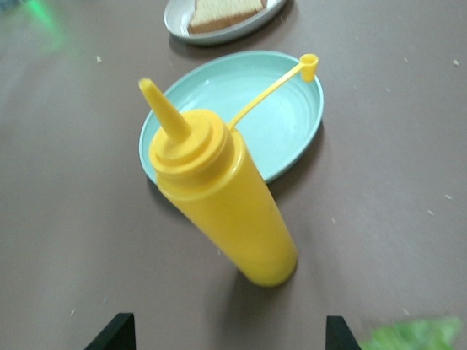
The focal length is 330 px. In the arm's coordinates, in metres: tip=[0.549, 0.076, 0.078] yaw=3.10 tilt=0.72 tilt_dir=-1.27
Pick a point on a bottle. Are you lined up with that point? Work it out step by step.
Bottle: at (208, 176)
Where the gripper would land, going straight down: (273, 346)
Error right in the picture ≈ 0.010 m (as if seen from straight overhead; perspective puts the point's pixel left of the landing spot)
Error up in the picture ≈ 0.047 m
Picture right, in the arm's axes = (cos(yaw), sin(yaw)) = (cos(3.10), sin(3.10)) = (-0.999, 0.042)
Picture up, in the arm's axes = (-sin(yaw), cos(yaw)) = (-0.042, -0.999)
Move = error right * picture right + error up * picture up = 0.010 * (-0.999, 0.042) + 0.047 * (-0.042, -0.999) = (-0.012, -0.047) m
Target = tip + move = (0.549, 0.076) + (-0.012, -0.047) = (0.537, 0.029) m
Distance to move = sqrt((-0.012)^2 + (-0.047)^2) = 0.049 m
Lined up (within 0.02 m)? 0.049 >= 0.02, so no
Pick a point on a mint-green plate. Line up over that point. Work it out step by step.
Mint-green plate: at (278, 130)
Where the gripper would land, going straight down: (273, 346)
Error right in the picture ≈ 0.017 m
Error up in the picture ≈ 0.202 m
Picture right, in the arm's axes = (cos(yaw), sin(yaw)) = (cos(3.10), sin(3.10)) = (-0.999, 0.042)
Picture up, in the arm's axes = (-sin(yaw), cos(yaw)) = (-0.042, -0.999)
Move = error right * picture right + error up * picture up = 0.017 * (-0.999, 0.042) + 0.202 * (-0.042, -0.999) = (-0.025, -0.201) m
Target = tip + move = (0.549, 0.076) + (-0.025, -0.201) = (0.524, -0.125) m
Distance to move = sqrt((-0.025)^2 + (-0.201)^2) = 0.203 m
Lined up already (within 0.02 m)? 0.203 >= 0.02, so no
